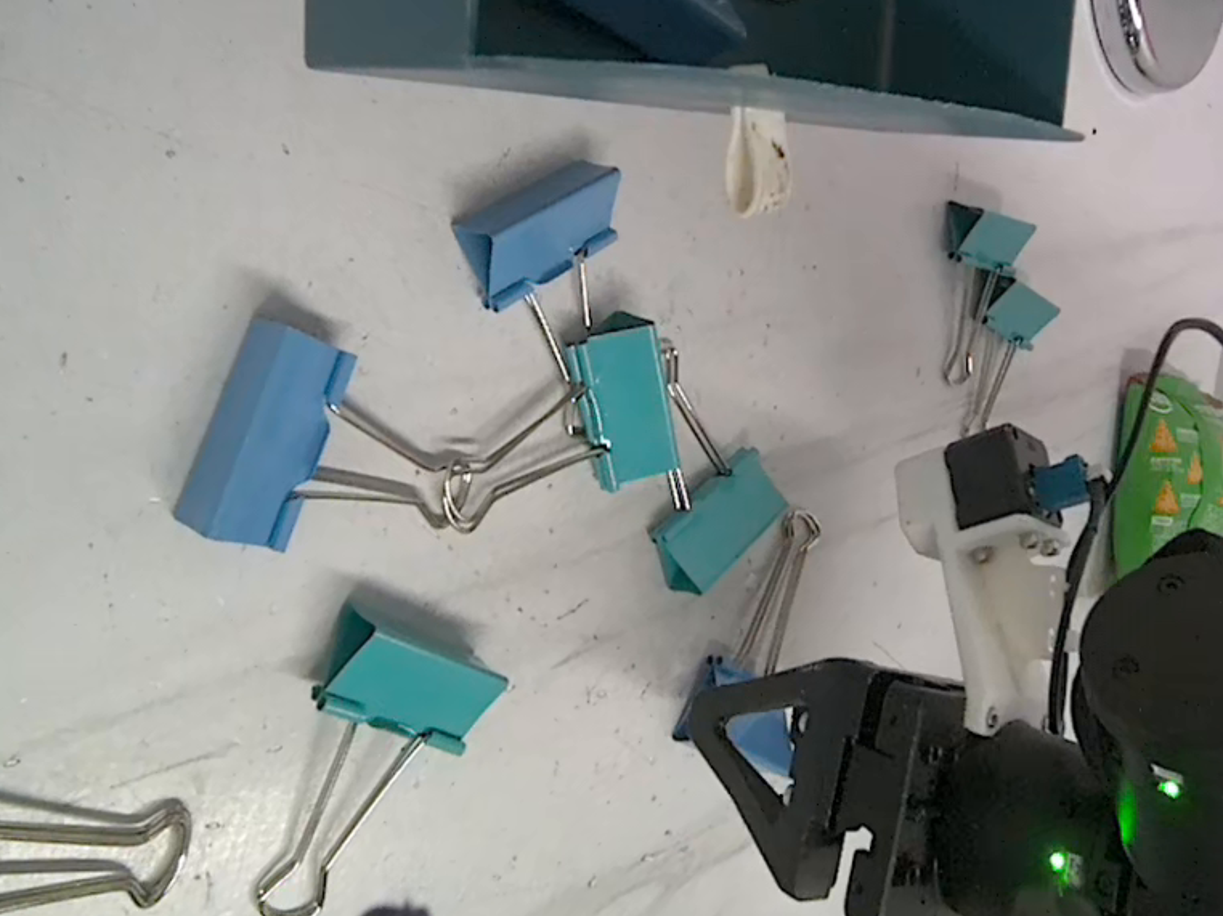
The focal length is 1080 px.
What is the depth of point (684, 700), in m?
0.411
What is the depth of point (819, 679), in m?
0.327
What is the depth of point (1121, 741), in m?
0.241
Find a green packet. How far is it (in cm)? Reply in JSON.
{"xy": [1172, 498], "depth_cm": 64.8}
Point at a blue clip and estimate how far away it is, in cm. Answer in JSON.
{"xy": [540, 230], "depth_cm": 32.4}
